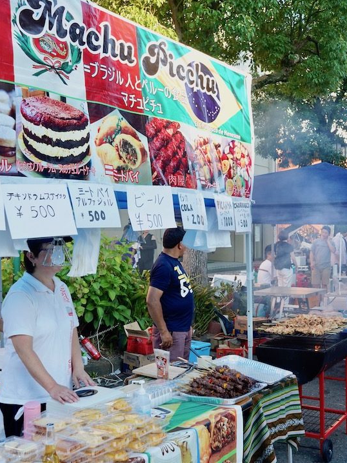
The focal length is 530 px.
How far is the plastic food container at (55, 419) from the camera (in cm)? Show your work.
Opposite edges: (33, 426), (80, 420)
Physical size ≈ 25.3 cm
Size in pixels = sqrt((80 - 33)^2 + (426 - 420)^2) = 47 px
Distance = focal length * physical size / size in pixels = 530 * 25.3 / 47 = 285.3 cm
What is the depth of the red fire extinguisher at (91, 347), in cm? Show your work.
Opposite edges: (79, 336), (98, 360)
Physical size ≈ 27.2 cm
Size in pixels = sqrt((98 - 79)^2 + (360 - 336)^2) = 31 px
Distance = focal length * physical size / size in pixels = 530 * 27.2 / 31 = 465.0 cm
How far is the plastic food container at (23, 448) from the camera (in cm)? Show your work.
Opposite edges: (3, 450), (43, 450)
Physical size ≈ 19.2 cm
Size in pixels = 43 - 3 = 40 px
Distance = focal length * physical size / size in pixels = 530 * 19.2 / 40 = 254.4 cm
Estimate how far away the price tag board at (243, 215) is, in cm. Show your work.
Opposite edges: (241, 198), (242, 232)
Physical size ≈ 33.7 cm
Size in pixels = sqrt((242 - 241)^2 + (232 - 198)^2) = 34 px
Distance = focal length * physical size / size in pixels = 530 * 33.7 / 34 = 525.3 cm
